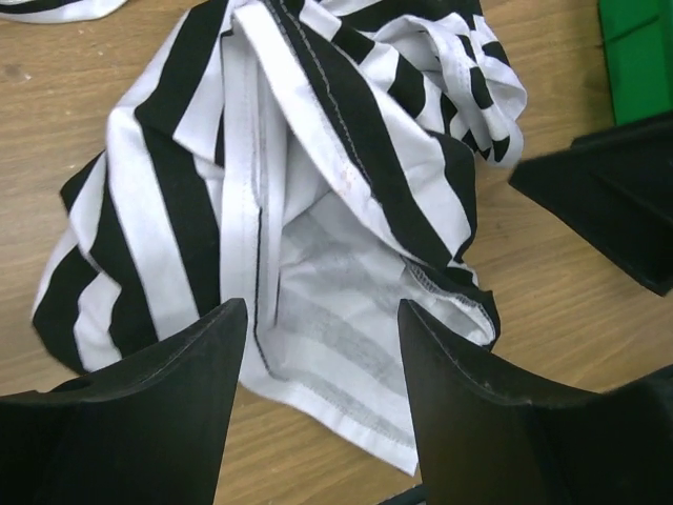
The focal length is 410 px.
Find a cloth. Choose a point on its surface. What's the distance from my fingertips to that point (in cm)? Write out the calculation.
Where the fingertips would meet: pixel (321, 309), depth ≈ 14.9 cm
Cloth: pixel (284, 167), depth ≈ 19.0 cm
Forward = object depth − fingertip depth = 19.0 − 14.9 = 4.1 cm
Right of the fingertips ≈ -1.9 cm
Down from the fingertips ≈ -6.0 cm
Total distance = √(forward² + right² + down²) = √(4.1² + (-1.9)² + (-6.0)²) = 7.5 cm
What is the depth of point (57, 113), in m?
0.21
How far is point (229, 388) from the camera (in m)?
0.13
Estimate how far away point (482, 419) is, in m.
0.06
